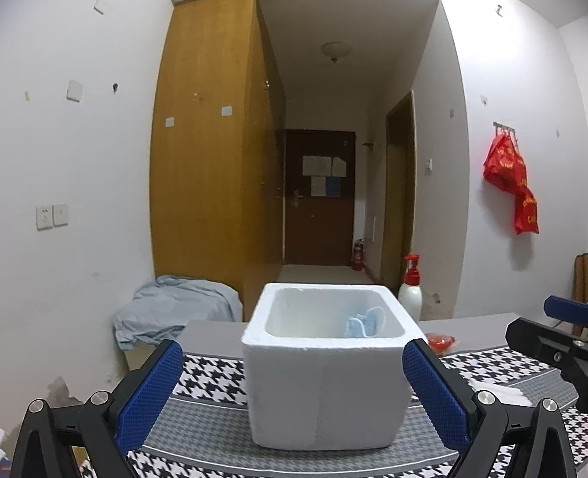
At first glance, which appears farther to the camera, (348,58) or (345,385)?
(348,58)

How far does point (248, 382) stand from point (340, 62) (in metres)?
3.09

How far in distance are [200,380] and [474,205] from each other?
151.6 centimetres

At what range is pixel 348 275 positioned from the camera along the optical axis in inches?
137.05

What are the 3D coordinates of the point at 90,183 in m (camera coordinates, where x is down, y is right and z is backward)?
(-0.272, -0.895, -0.904)

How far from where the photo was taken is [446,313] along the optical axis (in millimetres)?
1434

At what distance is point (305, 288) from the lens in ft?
1.23

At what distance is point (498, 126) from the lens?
1150 mm

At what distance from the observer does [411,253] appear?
2.09m

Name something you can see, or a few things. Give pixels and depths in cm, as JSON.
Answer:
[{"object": "mask", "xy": [361, 325], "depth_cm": 33.7}]

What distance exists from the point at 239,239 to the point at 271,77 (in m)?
1.70

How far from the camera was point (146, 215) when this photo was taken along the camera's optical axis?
1409 mm

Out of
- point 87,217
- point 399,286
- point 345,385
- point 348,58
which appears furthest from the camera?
point 399,286

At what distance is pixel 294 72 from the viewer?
2787 millimetres

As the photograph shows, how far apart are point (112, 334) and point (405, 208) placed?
9.000ft

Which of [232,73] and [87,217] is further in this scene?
[232,73]

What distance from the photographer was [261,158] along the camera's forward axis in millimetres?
1985

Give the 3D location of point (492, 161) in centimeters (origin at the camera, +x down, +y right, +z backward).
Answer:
(-45.4, 108.1, -111.7)
